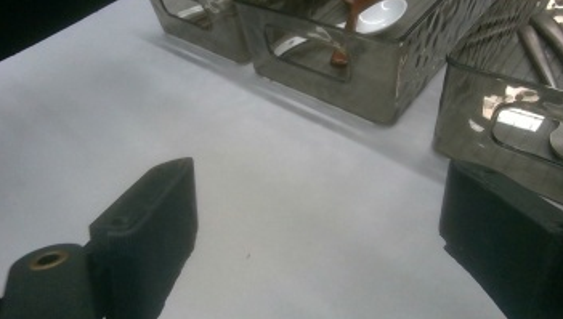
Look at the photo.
Which is nearer in depth, point 504,146 or point 124,236?
Point 124,236.
What's the z-distance of point 506,220 from the camera? Roughly is fine.
7 cm.
Which of point 504,197 and point 557,135 is the camera farther from?
Point 557,135.
Measure point 42,180 to point 124,236, straight line. Roughly is fine.
29 cm.
Would you say point 42,180 sits under 70 cm away from the camera? Reply YES or NO.
YES.
Distance of point 506,220 relative to point 504,146? Roughly is fine.
15 cm.
point 562,274 further than 9 cm from cam
Reply YES or NO.
NO.
